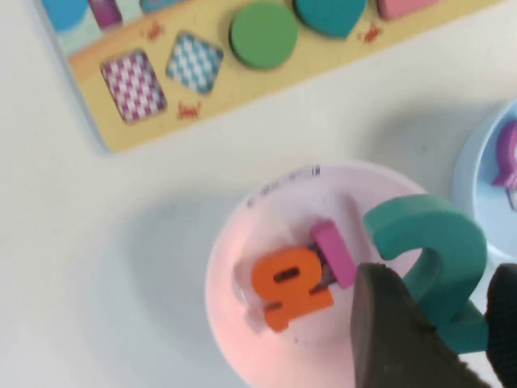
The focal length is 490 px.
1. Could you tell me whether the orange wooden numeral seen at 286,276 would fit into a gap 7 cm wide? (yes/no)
Yes.
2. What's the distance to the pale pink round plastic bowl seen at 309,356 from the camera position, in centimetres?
26.5 cm.
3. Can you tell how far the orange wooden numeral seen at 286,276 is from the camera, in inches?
10.1 in.
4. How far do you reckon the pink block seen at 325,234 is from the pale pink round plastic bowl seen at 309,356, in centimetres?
6.8 cm.
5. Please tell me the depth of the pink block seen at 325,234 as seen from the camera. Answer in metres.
0.250 m.
